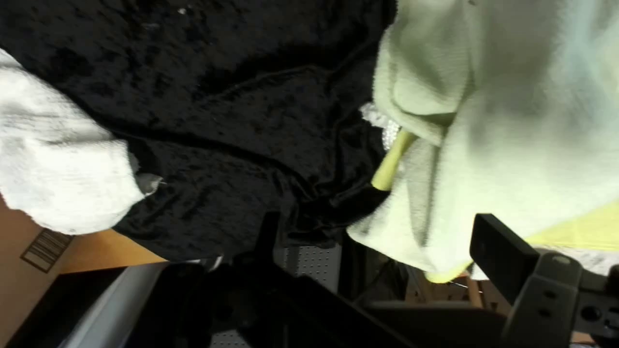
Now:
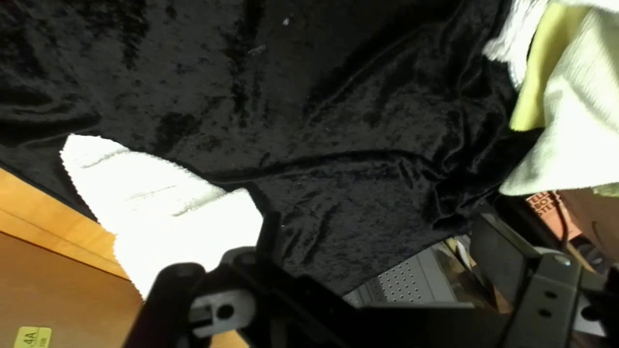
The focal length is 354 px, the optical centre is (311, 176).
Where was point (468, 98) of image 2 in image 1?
[345, 143]
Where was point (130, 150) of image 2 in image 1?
[22, 67]
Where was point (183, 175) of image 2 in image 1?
[69, 109]
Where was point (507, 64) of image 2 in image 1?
[379, 128]
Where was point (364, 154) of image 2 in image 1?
[246, 152]
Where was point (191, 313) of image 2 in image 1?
on the gripper
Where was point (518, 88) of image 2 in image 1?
[386, 152]
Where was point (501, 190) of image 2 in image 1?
[347, 230]
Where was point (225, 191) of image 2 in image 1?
[111, 137]
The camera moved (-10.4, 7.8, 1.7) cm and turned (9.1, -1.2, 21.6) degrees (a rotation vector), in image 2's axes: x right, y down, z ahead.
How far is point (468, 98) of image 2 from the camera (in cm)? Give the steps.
Match in image 1: (345, 143)
Lens distortion: small
Without the rotation = (345, 143) rotated by (-9.1, 1.2, -21.6) degrees = (348, 186)
Shift in x = 348 - 468 = -120 px
Pixels from centre = 348 - 311 = 37 px
Depth = (focal length × move right - pixels from centre × move ahead) / shift = (354 × (-10.4) - 37 × 1.7) / (-120) = (-3681.6 - 62.9) / (-120) = -3744.5 / (-120) = 31.2 cm
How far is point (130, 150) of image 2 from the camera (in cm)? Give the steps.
Match in image 1: (22, 67)
Lens distortion: small
Without the rotation = (22, 67) rotated by (-9.1, 1.2, -21.6) degrees = (28, 234)
Shift in x = 28 - 130 = -102 px
Pixels from centre = 28 - 311 = -283 px
Depth = (focal length × move right - pixels from centre × move ahead) / shift = (354 × (-10.4) - (-283) × 1.7) / (-102) = (-3681.6 - (-481.1)) / (-102) = -3200.5 / (-102) = 31.4 cm
